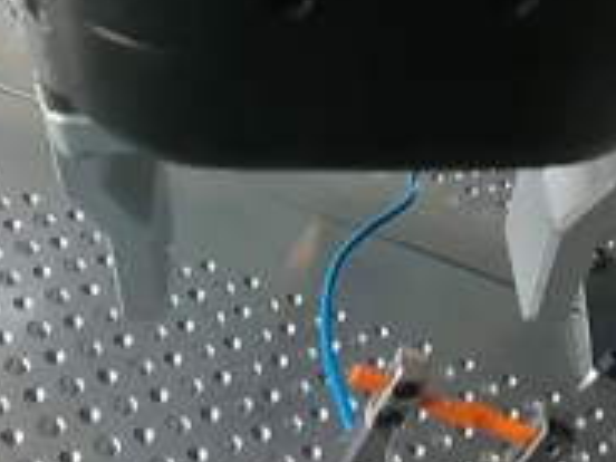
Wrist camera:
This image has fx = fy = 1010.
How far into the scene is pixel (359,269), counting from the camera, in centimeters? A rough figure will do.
Roughly 47 centimeters from the viewpoint.
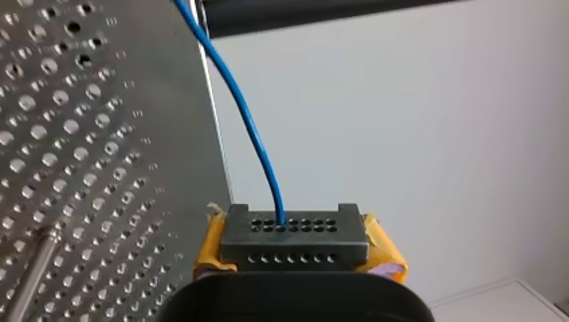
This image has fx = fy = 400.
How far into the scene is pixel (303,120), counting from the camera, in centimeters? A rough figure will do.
Roughly 100 centimeters from the viewpoint.
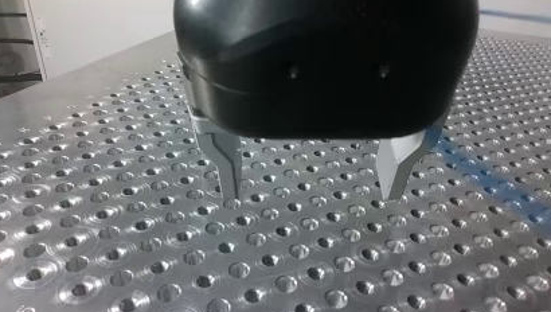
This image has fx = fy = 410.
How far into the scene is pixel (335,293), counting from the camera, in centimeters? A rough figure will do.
Roughly 16 centimeters from the viewpoint.
